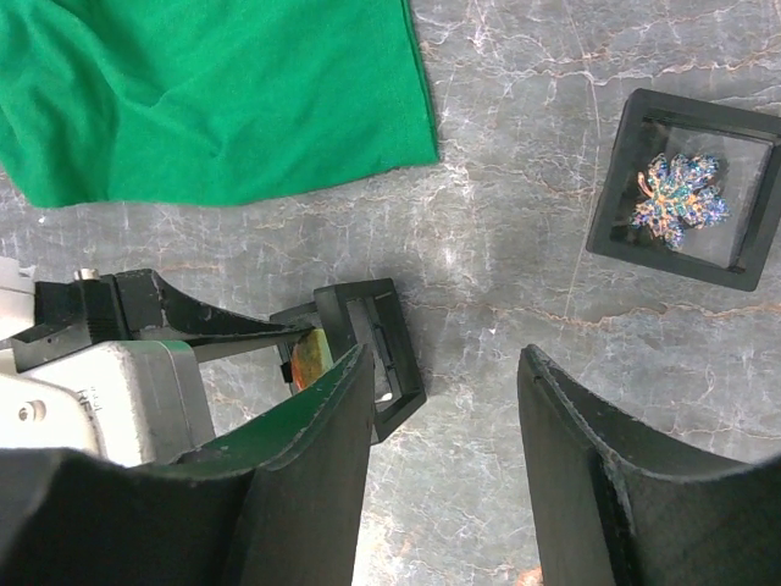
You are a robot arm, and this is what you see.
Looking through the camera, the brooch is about 222 mm away.
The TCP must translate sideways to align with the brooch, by 101 mm right.
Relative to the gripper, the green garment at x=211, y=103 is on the left.
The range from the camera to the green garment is 305 mm.
